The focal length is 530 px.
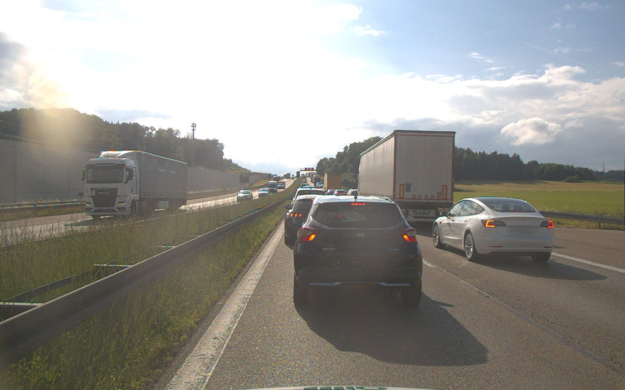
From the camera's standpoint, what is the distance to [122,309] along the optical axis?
5.25 metres

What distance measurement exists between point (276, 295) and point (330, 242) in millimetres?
1567

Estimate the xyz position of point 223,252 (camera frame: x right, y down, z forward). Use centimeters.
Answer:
(-170, 105, 949)

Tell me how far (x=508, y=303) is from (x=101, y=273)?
17.8 ft

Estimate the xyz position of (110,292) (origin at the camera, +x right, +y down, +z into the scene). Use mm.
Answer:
(-1937, 904, 4920)

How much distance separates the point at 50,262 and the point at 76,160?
2214 inches

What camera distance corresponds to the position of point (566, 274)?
10.2 m

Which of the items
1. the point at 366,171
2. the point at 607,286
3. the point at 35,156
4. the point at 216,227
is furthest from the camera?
the point at 35,156

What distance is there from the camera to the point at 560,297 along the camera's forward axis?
8.01 m

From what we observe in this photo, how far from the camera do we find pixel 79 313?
423 cm

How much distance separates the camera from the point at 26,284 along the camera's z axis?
14.5 ft

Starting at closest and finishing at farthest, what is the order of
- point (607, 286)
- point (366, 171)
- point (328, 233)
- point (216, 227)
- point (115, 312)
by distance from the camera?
point (115, 312) < point (328, 233) < point (607, 286) < point (216, 227) < point (366, 171)

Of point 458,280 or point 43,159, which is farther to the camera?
point 43,159

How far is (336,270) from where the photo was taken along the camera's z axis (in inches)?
263

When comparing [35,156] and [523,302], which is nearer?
[523,302]

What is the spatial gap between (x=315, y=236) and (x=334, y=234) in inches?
10.2

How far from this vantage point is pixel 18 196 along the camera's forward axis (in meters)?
45.3

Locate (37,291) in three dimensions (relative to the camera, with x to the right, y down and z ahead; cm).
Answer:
(-238, 81, 448)

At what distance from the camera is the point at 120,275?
5.08 metres

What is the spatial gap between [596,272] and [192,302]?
8175mm

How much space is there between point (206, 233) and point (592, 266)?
8.23 meters

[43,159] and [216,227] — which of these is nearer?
[216,227]

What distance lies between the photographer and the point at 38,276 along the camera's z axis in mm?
4871
